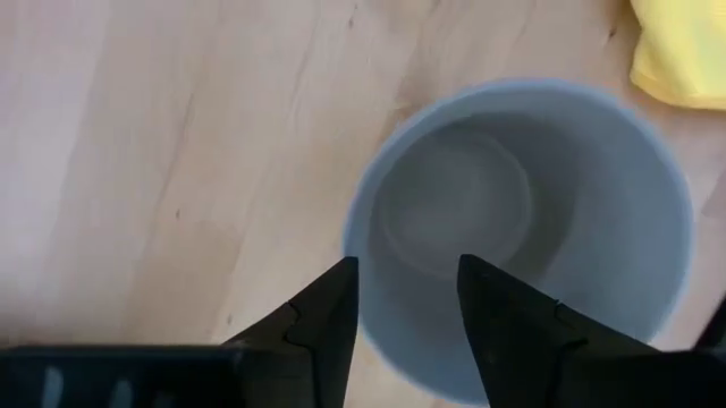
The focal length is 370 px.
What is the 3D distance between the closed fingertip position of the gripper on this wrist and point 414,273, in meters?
0.089

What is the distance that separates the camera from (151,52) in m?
0.178

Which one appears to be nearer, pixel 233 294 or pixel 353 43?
pixel 353 43

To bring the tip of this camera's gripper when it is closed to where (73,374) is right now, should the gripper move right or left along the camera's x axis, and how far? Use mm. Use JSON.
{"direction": "left", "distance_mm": 38}

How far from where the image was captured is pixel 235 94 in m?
0.184

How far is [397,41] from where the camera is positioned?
182 mm

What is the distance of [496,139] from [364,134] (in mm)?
67

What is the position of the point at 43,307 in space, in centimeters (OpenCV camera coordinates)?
(-17.9, 5.5, 20.2)

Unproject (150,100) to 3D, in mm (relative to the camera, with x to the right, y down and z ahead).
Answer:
(-108, -54, 182)

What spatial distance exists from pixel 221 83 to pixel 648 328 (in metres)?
0.206

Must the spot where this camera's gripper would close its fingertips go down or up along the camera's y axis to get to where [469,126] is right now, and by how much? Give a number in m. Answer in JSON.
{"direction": "up", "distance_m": 0.059}

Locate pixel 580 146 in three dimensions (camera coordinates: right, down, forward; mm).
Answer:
(84, -24, 143)

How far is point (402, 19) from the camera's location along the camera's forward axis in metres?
0.180

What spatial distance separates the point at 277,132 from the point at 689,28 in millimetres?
200

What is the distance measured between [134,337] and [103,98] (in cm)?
13.2

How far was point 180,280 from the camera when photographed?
7.97 inches

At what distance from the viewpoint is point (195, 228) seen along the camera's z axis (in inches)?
7.75

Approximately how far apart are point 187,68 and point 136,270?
11.2 cm

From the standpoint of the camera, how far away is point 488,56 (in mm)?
185

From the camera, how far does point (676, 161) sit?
20.2cm

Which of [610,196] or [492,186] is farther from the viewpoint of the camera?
[492,186]

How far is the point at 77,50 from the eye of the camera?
0.577 ft

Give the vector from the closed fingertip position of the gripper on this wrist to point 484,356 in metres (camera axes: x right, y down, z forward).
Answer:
(0.018, 0.016, -0.023)

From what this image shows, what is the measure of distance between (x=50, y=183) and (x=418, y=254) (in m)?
0.196
